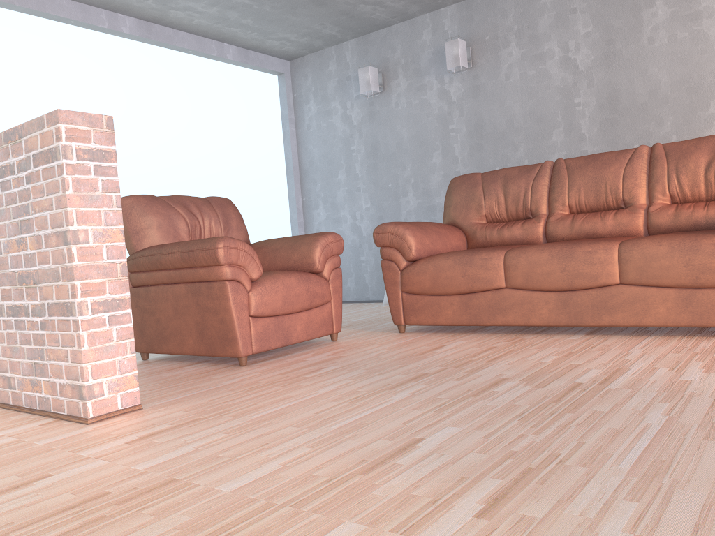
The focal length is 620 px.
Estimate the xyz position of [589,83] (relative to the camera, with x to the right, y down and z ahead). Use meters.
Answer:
(1.70, -1.35, 4.53)

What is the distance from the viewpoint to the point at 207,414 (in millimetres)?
2079

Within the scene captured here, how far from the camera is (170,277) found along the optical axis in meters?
3.07

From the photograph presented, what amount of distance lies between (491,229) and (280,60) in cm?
334

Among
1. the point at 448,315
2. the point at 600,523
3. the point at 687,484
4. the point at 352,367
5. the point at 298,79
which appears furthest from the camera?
the point at 298,79

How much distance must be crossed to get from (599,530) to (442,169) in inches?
176

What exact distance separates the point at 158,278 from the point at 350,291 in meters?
3.04

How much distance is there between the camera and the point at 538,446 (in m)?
1.48

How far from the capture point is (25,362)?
232 cm

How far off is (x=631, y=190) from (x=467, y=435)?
2357mm

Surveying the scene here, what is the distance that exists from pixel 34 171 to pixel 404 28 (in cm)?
402

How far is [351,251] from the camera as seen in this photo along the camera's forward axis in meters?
5.97

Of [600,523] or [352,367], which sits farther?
[352,367]

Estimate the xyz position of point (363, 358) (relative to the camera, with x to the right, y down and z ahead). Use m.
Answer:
(0.03, 0.42, 2.89)

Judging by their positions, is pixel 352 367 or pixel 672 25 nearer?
pixel 352 367

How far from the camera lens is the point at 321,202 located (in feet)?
20.2

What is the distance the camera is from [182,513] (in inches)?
49.8

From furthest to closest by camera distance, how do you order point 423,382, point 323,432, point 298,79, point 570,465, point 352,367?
point 298,79 → point 352,367 → point 423,382 → point 323,432 → point 570,465

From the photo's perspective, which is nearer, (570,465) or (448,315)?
(570,465)

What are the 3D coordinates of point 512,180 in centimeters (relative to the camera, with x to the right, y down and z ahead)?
(98, -55, 391)

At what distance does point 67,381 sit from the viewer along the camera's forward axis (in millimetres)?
2144

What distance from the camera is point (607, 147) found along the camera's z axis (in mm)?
4491

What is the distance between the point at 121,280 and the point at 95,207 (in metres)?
0.27
